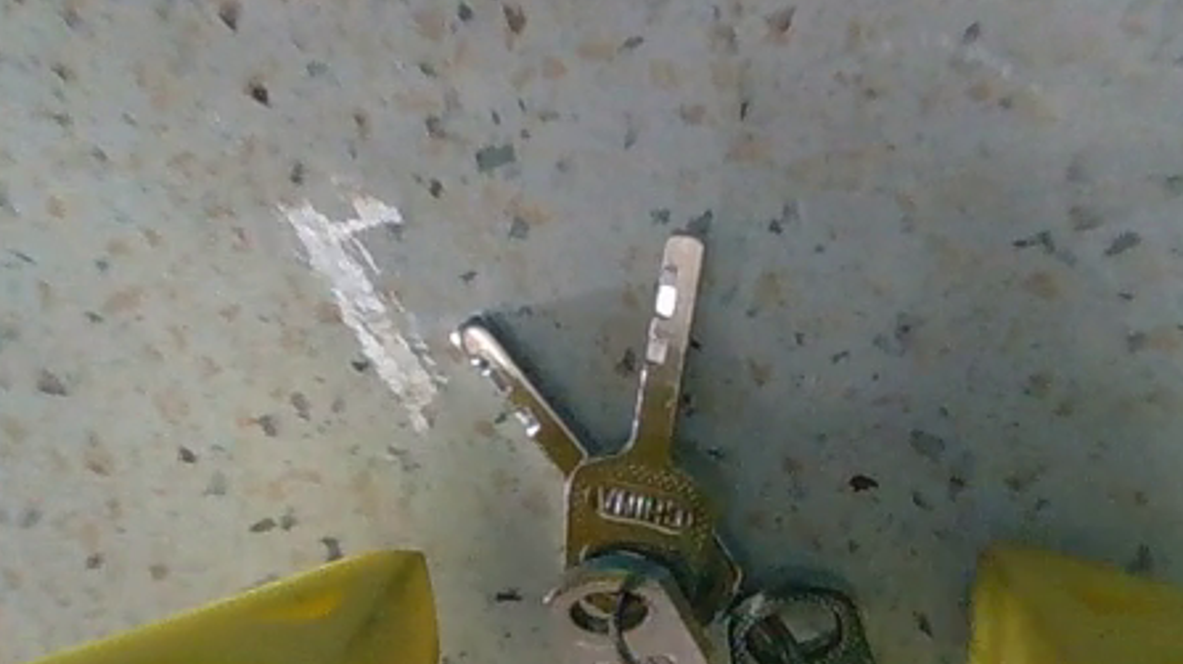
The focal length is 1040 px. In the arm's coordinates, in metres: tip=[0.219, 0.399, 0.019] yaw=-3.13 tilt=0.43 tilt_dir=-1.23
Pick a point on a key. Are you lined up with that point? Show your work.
Key: pixel (662, 366)
Going straight down, the gripper lands at: (704, 588)
Offset right in the image ≈ -0.004 m
Offset up in the image ≈ 0.021 m
Image right, in the arm's axes = (cos(yaw), sin(yaw)) = (cos(-3.13), sin(-3.13)) = (-1.000, -0.012)
Image up, in the arm's axes = (-sin(yaw), cos(yaw)) = (0.012, -1.000)
Move = offset right × image right + offset up × image up = -0.004 × (-1.000, -0.012) + 0.021 × (0.012, -1.000) = (0.004, -0.021) m
Target = tip + move = (0.219, 0.399) + (0.004, -0.021) = (0.223, 0.378) m
Length of the move = √(0.004² + (-0.021)²) = 0.021 m
Lined up (within 0.02 m)? 0.021 ≥ 0.02, so no
